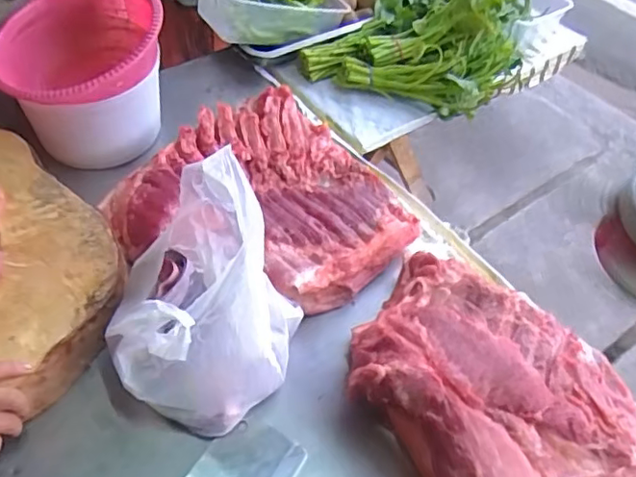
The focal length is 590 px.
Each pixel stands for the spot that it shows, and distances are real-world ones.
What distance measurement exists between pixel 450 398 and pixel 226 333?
0.780 feet

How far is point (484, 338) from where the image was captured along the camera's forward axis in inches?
25.42

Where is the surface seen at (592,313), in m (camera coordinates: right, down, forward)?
(0.759, 0.209, 1.677)

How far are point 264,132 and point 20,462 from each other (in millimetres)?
518

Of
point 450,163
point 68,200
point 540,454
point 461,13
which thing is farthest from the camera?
point 450,163

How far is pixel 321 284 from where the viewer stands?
0.717 m

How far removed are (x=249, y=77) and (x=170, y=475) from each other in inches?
26.60

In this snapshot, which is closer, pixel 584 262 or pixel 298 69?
pixel 298 69

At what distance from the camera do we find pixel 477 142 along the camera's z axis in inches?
84.66

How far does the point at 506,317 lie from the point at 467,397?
0.402 feet

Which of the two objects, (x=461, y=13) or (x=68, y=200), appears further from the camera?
(x=461, y=13)

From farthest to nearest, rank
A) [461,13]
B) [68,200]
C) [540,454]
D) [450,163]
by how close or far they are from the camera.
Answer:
[450,163] > [461,13] > [68,200] > [540,454]

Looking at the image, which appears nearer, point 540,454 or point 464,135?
point 540,454

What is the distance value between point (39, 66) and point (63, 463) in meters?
0.559

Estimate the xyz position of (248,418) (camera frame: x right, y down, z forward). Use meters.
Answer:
(-0.078, 0.202, 0.661)

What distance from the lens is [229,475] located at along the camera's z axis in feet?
2.016

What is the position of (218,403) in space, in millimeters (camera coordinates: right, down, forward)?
(-102, 170, 608)

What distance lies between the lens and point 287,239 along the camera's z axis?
750mm

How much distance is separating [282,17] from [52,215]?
1.739 ft

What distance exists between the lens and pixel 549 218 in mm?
1898

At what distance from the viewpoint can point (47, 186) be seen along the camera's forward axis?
2.325 feet

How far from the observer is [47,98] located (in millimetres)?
710

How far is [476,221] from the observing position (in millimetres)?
1889
